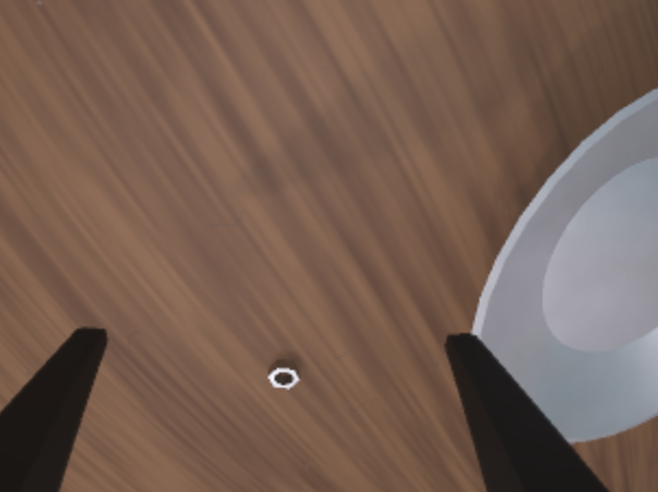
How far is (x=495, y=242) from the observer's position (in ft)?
0.531

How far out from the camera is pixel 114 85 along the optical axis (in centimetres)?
12.7

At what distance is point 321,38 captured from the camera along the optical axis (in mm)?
125

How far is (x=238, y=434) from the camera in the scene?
202 mm

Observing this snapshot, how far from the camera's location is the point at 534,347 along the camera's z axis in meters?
0.177

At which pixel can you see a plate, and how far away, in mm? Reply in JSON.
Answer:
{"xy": [648, 255], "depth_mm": 167}

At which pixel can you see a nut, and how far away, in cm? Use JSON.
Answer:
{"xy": [284, 377], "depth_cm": 18.3}
